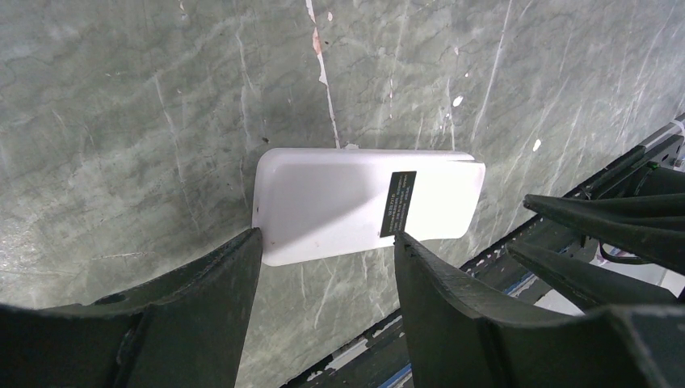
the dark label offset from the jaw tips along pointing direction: 4cm
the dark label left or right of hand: right
